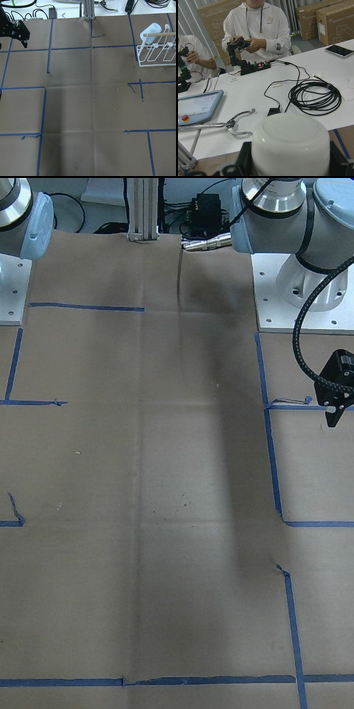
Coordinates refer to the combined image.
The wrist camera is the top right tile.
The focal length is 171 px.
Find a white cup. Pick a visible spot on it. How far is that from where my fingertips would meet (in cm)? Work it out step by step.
Where the fingertips would meet: pixel (288, 149), depth: about 16.0 cm
White cup: pixel (290, 141), depth: about 11.2 cm
Forward = object depth - fingertip depth = 11.2 - 16.0 = -4.8 cm
Right of the fingertips: about -0.2 cm
Down from the fingertips: about -2.3 cm
Total distance = sqrt(forward^2 + right^2 + down^2) = sqrt((-4.8)^2 + (-0.2)^2 + (-2.3)^2) = 5.3 cm
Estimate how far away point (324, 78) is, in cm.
84.6
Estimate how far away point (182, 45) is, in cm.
139.4
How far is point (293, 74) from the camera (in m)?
0.942
